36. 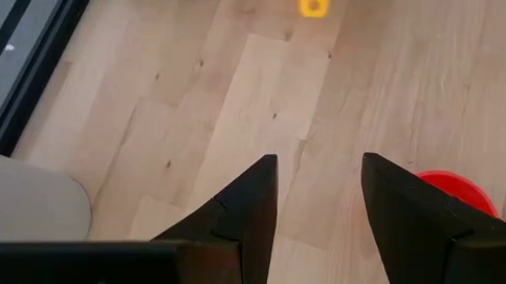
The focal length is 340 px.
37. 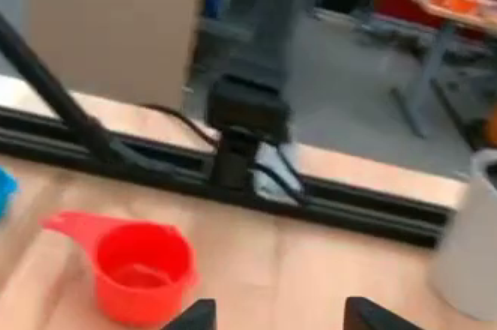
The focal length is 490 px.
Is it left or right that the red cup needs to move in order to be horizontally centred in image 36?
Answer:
Left
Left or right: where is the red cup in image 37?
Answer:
Left
